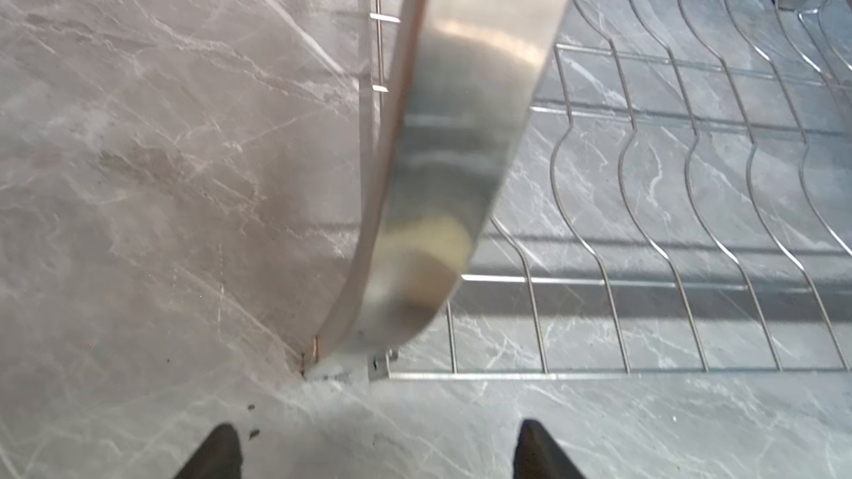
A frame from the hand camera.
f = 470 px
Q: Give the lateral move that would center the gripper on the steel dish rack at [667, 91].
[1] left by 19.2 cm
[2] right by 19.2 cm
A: 2
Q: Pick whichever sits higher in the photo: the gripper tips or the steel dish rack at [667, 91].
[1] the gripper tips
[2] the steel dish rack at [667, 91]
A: 2
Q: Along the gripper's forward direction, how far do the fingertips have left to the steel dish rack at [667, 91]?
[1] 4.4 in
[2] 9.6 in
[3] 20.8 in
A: 2
